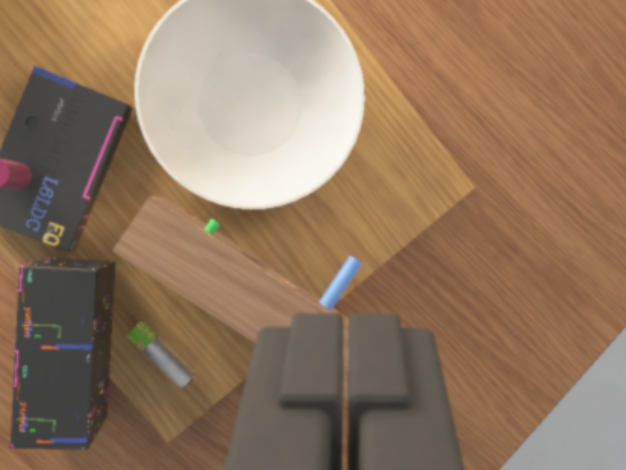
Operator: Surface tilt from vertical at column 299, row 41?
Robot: Approximately 51°.
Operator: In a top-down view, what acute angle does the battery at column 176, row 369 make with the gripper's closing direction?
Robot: Approximately 46°.
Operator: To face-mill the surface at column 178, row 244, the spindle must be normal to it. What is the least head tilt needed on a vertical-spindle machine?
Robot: Approximately 0°.
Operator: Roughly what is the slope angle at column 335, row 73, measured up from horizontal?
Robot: Approximately 50°.
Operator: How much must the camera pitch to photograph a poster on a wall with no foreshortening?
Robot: Approximately 84°.
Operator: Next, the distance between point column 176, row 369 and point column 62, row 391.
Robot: Approximately 8.2 centimeters.
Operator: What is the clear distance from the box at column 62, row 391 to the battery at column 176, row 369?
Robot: Approximately 1.0 centimeters.
